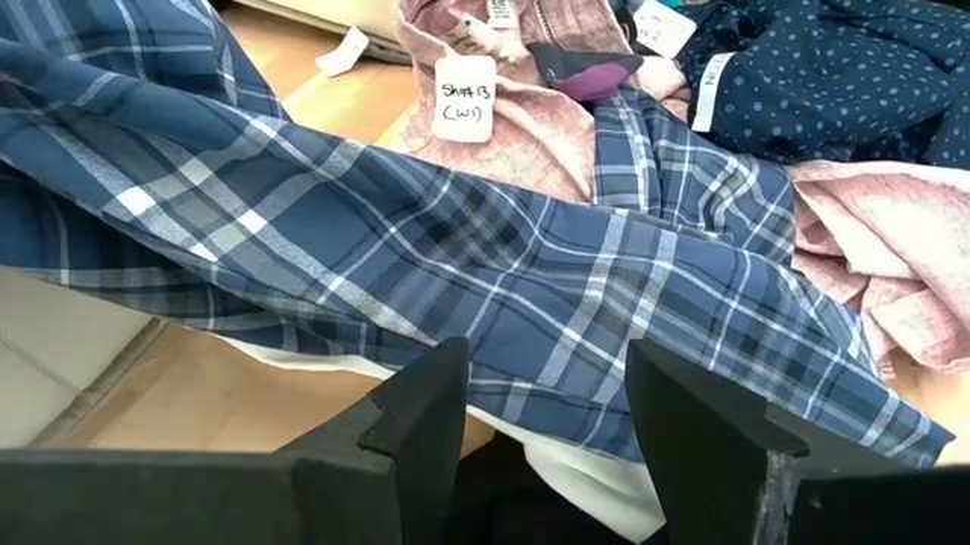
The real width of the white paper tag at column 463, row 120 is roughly 3 centimetres.
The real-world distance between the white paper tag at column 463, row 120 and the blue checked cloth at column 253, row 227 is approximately 18 centimetres.
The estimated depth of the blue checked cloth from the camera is 12 centimetres.
